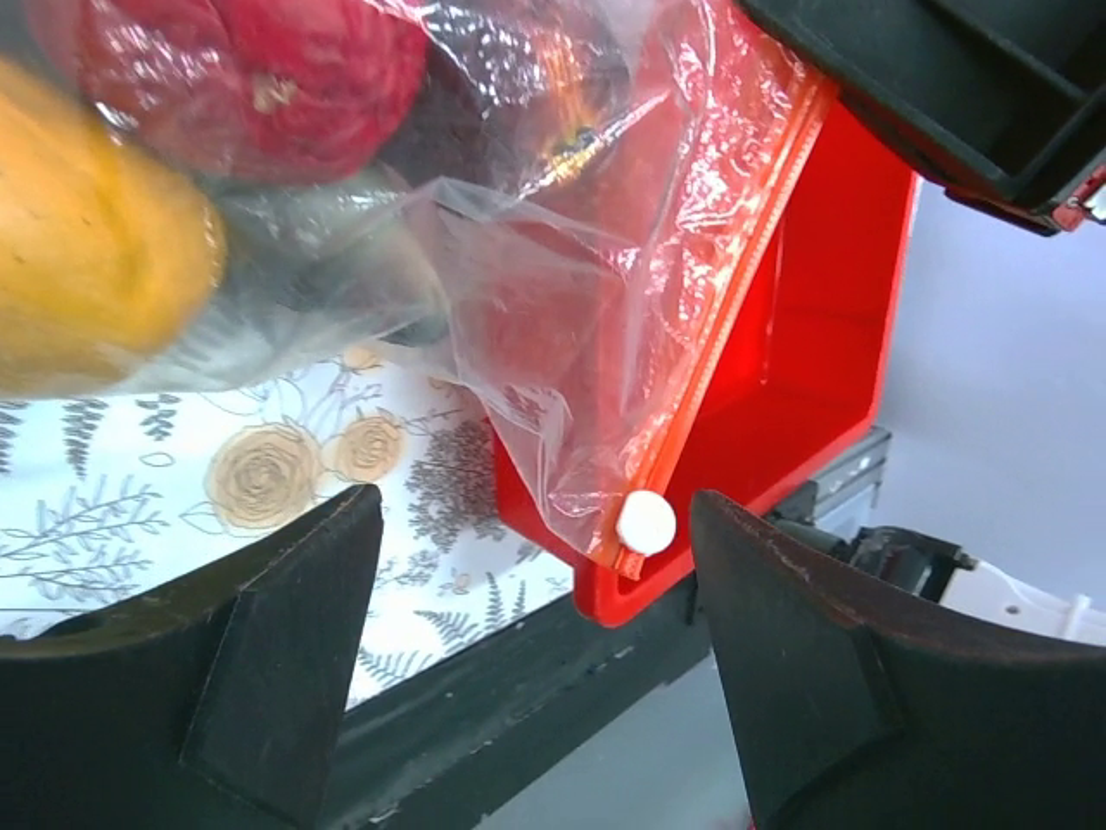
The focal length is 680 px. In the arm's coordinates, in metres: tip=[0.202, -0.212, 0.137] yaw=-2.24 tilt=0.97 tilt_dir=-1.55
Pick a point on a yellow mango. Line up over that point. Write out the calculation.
Yellow mango: at (113, 242)
Where the gripper would land: (268, 396)
Gap right in the image ≈ -0.063 m
Gap up in the image ≈ 0.057 m
Image right, in the arm's axes = (cos(yaw), sin(yaw)) = (cos(-2.24), sin(-2.24)) = (-0.620, -0.784)
Image up, in the arm's axes = (-sin(yaw), cos(yaw)) = (0.784, -0.620)
Move = gap right × image right + gap up × image up = -0.063 × (-0.620, -0.784) + 0.057 × (0.784, -0.620) = (0.084, 0.014) m
Goal = tip + move = (0.202, -0.212) + (0.084, 0.014) = (0.286, -0.198) m
Distance to move = √(0.084² + 0.014²) = 0.085 m
Lined up already (within 0.02 m)? 0.085 ≥ 0.02, so no
